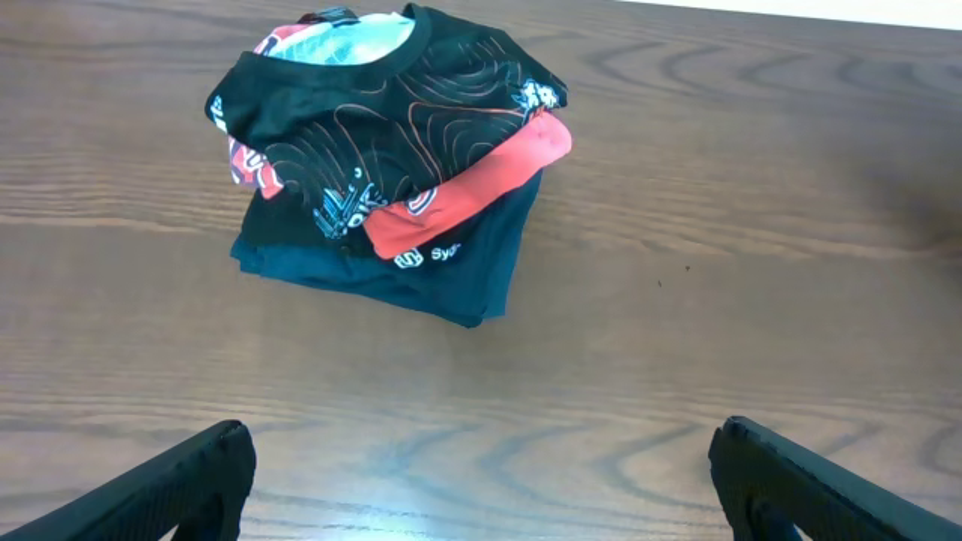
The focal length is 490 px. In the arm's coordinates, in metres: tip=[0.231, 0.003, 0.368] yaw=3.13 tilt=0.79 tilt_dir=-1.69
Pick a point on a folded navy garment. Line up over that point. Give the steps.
Folded navy garment: at (450, 271)
Going straight down, the gripper lands at: (438, 439)
Gap right in the image ≈ 0.003 m
Gap up in the image ≈ 0.141 m
Image right, in the arm's axes = (cos(yaw), sin(yaw)) = (cos(3.13), sin(3.13)) = (-1.000, 0.012)
Image up, in the arm's axes = (-sin(yaw), cos(yaw)) = (-0.012, -1.000)
Move = gap right × image right + gap up × image up = 0.003 × (-1.000, 0.012) + 0.141 × (-0.012, -1.000) = (-0.005, -0.141) m
Goal = tip + move = (0.231, 0.003) + (-0.005, -0.141) = (0.226, -0.138) m
Length of the move = √((-0.005)² + (-0.141)²) = 0.141 m
Lined up to begin with (within 0.02 m)? 0.141 ≥ 0.02, so no
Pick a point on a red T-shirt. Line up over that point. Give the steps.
Red T-shirt: at (481, 172)
Going straight down, the gripper lands at: (438, 439)
Gap right in the image ≈ 0.025 m
Gap up in the image ≈ 0.218 m
Image right, in the arm's axes = (cos(yaw), sin(yaw)) = (cos(3.13), sin(3.13)) = (-1.000, 0.012)
Image up, in the arm's axes = (-sin(yaw), cos(yaw)) = (-0.012, -1.000)
Move = gap right × image right + gap up × image up = 0.025 × (-1.000, 0.012) + 0.218 × (-0.012, -1.000) = (-0.028, -0.218) m
Goal = tip + move = (0.231, 0.003) + (-0.028, -0.218) = (0.203, -0.215) m
Length of the move = √((-0.028)² + (-0.218)²) = 0.220 m
Lined up to begin with (within 0.02 m)? 0.220 ≥ 0.02, so no
